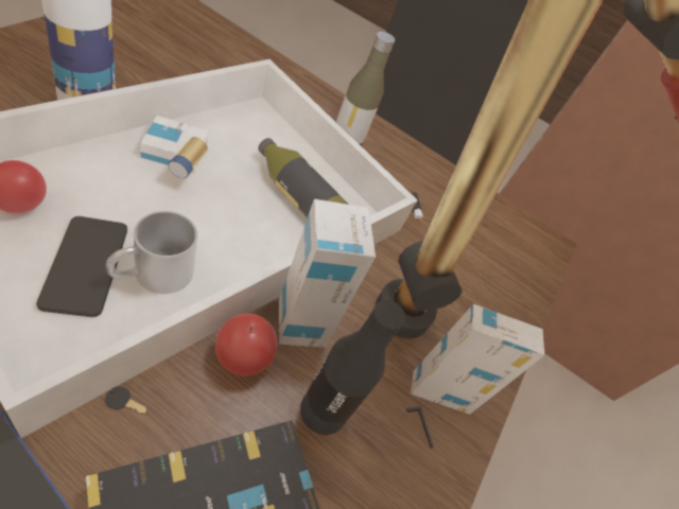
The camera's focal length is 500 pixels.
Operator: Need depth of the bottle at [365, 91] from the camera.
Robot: 32.7 in.
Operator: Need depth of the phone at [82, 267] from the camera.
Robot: 25.1 in.
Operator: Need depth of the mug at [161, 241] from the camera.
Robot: 26.9 in.
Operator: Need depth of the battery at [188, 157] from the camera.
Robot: 29.1 in.
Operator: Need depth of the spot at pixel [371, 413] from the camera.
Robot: 25.2 in.
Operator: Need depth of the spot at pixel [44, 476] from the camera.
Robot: 19.4 in.
